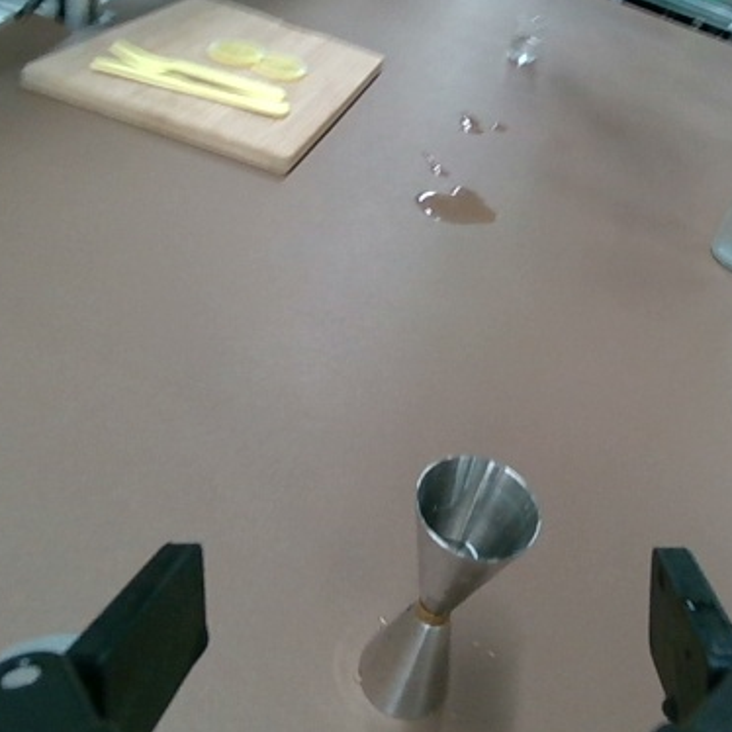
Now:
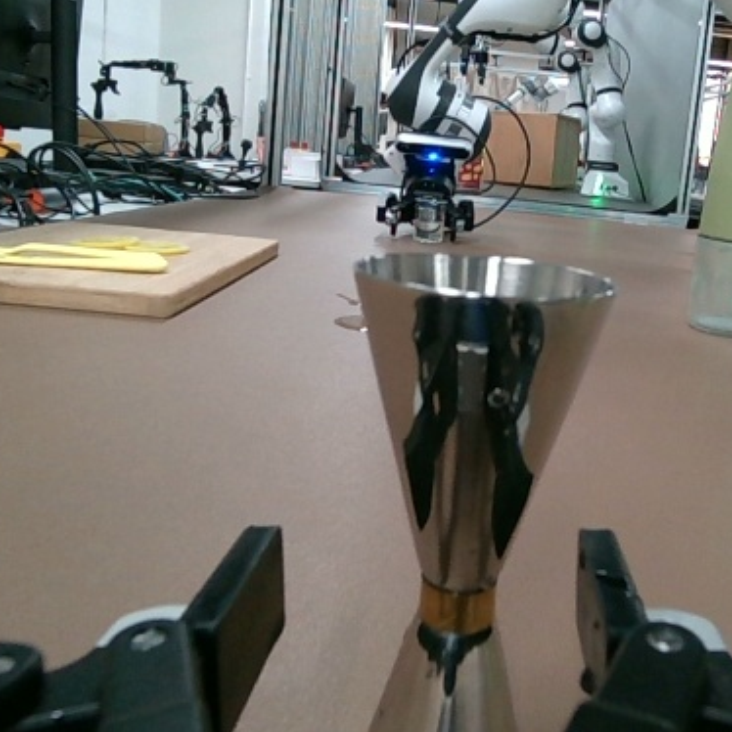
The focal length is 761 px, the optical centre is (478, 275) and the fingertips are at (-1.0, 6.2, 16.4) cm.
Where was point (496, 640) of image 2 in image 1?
[449, 625]
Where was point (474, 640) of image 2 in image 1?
[438, 625]
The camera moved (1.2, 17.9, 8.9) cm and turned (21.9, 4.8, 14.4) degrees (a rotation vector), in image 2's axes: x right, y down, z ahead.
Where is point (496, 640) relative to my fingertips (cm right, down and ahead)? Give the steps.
In image 1: (449, 625)
Lens distortion: small
Without the rotation = (449, 625) rotated by (-21.9, -4.8, -14.4) degrees = (527, 1081)
Disparity in y = 1081 - 640 = 441 px
Pixels from centre = 1081 - 275 = 806 px
Depth = (focal length * move down - pixels from centre * move ahead) / disparity = (761 * 17.9 - 806 * 8.9) / 441 = (13621.9 - 7173.4) / 441 = 6448.5 / 441 = 14.6 cm
Right of the camera = (x - centre x) * depth / focal length = (496 - 478) * 14.6 / 761 = 0.3 cm
Down from the camera = (y - centre y) * depth / focal length = (640 - 275) * 14.6 / 761 = 7.0 cm
From the fingertips = (right, down, depth) - fingertips = (0.3, 7.0, 14.6) - (-1.0, 6.2, 16.4) = (1.3, 0.8, -1.8) cm
If I closed now, would that point be between the fingertips? yes
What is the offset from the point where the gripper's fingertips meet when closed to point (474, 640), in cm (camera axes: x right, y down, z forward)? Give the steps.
In image 1: (438, 625)
Lens distortion: small
Without the rotation = (438, 625) rotated by (-21.9, -4.8, -14.4) degrees = (513, 1087)
Disparity in y = 1087 - 640 = 447 px
Pixels from centre = 1087 - 275 = 812 px
Depth = (focal length * move down - pixels from centre * move ahead) / disparity = (761 * 17.9 - 812 * 8.9) / 447 = (13621.9 - 7226.8) / 447 = 6395.1 / 447 = 14.3 cm
Right of the camera = (x - centre x) * depth / focal length = (474 - 478) * 14.3 / 761 = -0.1 cm
Down from the camera = (y - centre y) * depth / focal length = (640 - 275) * 14.3 / 761 = 6.9 cm
From the fingertips = (right, down, depth) - fingertips = (-0.1, 6.9, 14.3) - (-1.0, 6.2, 16.4) = (0.9, 0.7, -2.1) cm
If I closed now, would that point be between the fingertips? yes
